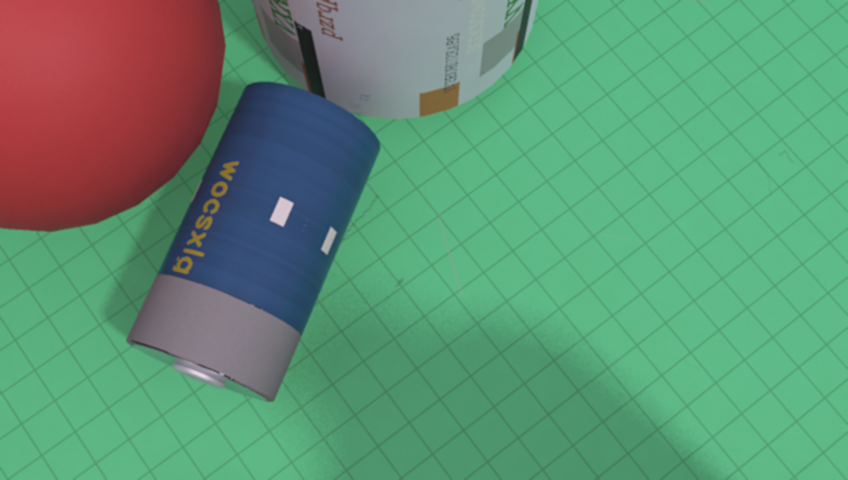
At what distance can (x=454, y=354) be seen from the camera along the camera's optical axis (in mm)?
236

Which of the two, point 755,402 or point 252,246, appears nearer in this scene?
point 252,246

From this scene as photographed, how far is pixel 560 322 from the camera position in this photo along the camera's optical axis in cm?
23.8

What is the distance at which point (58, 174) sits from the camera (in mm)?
195

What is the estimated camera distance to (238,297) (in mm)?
206

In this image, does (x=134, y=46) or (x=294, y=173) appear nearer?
(x=134, y=46)

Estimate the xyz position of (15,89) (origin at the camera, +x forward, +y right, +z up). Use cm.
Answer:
(18.4, -7.2, 2.6)

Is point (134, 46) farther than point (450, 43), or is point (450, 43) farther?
point (450, 43)

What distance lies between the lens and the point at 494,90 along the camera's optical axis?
254mm

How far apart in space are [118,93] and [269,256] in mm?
43

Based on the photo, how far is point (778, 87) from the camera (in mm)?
254

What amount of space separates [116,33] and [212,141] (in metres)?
0.063

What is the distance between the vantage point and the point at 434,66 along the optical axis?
0.728 feet

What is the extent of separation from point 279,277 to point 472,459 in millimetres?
60

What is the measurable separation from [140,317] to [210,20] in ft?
0.202

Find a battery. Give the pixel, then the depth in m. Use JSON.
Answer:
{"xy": [257, 241], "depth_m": 0.209}

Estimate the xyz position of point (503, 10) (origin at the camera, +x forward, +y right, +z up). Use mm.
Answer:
(214, 16, 47)

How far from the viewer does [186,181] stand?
24.8 cm
